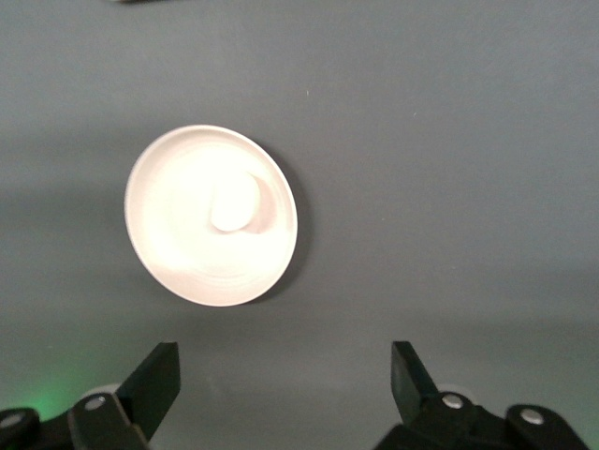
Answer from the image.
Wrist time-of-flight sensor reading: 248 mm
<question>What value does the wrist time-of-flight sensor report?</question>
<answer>The wrist time-of-flight sensor reports 248 mm.</answer>
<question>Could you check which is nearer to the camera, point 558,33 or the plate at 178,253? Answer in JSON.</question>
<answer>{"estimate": "point 558,33"}</answer>
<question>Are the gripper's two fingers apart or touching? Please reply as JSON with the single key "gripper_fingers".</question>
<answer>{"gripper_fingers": "apart"}</answer>
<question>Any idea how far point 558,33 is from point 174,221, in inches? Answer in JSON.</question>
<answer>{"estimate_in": 16.5}</answer>
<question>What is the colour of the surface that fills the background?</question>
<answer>The background surface is grey.</answer>
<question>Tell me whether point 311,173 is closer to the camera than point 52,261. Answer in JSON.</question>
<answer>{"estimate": true}</answer>
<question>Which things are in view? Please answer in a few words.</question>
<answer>A round dish holding a rounded object, and two gripper fingers.</answer>
